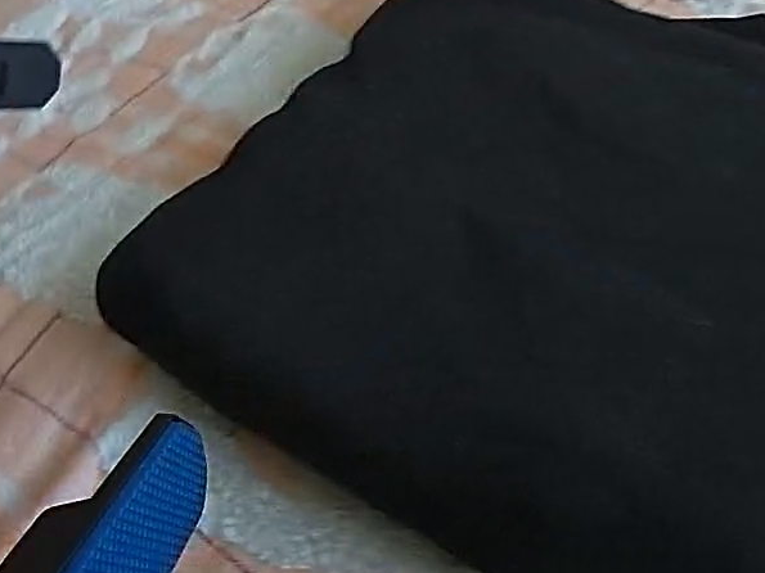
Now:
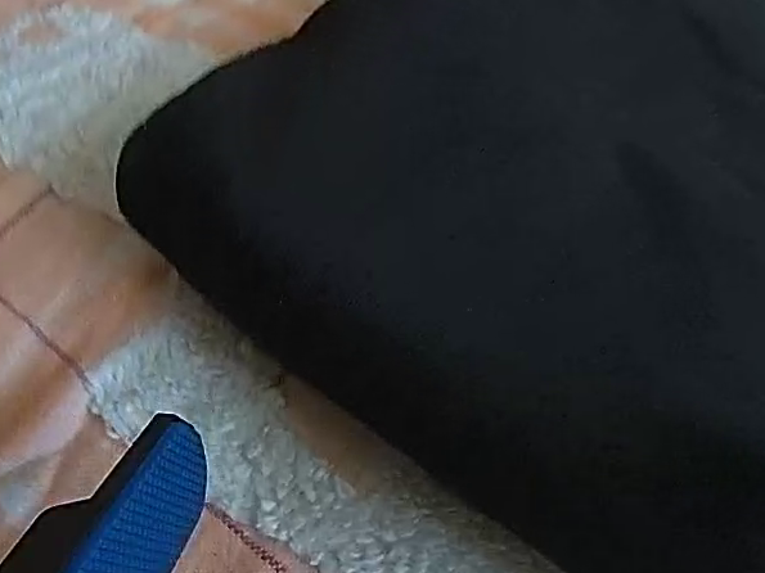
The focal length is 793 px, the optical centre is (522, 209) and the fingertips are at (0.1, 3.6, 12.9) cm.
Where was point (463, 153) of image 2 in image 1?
[342, 240]
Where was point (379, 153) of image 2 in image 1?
[278, 250]
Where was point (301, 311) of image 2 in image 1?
[229, 374]
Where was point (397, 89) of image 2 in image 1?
[292, 199]
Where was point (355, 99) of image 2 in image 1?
[260, 212]
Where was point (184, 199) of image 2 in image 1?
[142, 306]
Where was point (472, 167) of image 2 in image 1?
[349, 249]
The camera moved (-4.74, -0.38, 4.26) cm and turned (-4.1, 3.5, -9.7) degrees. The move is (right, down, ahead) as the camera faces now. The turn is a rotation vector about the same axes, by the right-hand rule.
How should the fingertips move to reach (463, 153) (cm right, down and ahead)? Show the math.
Match in image 1: (342, 240)
Lens distortion: small
Without the rotation = (342, 240) rotated by (4.1, -3.5, 9.7) degrees = (292, 148)
Shift in x = 292 - 463 = -171 px
Pixels from centre = 292 - 522 = -230 px
Depth = (focal length * move right - pixels from centre * move ahead) / shift = (793 * (-4.74) - (-230) * 4.26) / (-171) = (-3758.82 - (-979.8)) / (-171) = -2779.02 / (-171) = 16.3 cm
Right of the camera = (x - centre x) * depth / focal length = (463 - 522) * 16.3 / 793 = -1.2 cm
Down from the camera = (y - centre y) * depth / focal length = (153 - 209) * 16.3 / 793 = -1.2 cm
Offset = (right, down, depth) - fingertips = (-1.2, -1.2, 16.3) - (0.1, 3.6, 12.9) = (-1.3, -4.8, 3.4) cm
Is that point where the fingertips would close? no
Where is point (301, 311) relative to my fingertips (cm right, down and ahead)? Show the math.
Match in image 1: (229, 374)
Lens distortion: too large to triangulate
Depth by eye ≈ 13.1 cm
Right of the camera = (x - centre x) * depth / focal length = (301 - 522) * 13.1 / 793 = -3.7 cm
Down from the camera = (y - centre y) * depth / focal length = (311 - 209) * 13.1 / 793 = 1.7 cm
Offset = (right, down, depth) - fingertips = (-3.7, 1.7, 13.1) - (0.1, 3.6, 12.9) = (-3.8, -1.9, 0.2) cm
Is that point where the fingertips would close? maybe
